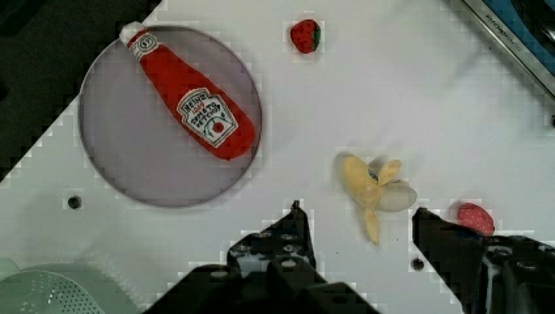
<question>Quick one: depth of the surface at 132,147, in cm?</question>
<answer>58.0 centimetres</answer>
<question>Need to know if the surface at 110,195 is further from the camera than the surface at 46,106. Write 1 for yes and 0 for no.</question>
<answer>0</answer>
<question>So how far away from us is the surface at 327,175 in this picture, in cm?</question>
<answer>57.4 centimetres</answer>
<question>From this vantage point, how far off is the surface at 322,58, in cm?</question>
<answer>58.1 centimetres</answer>
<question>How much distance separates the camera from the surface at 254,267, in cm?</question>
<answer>11.2 centimetres</answer>
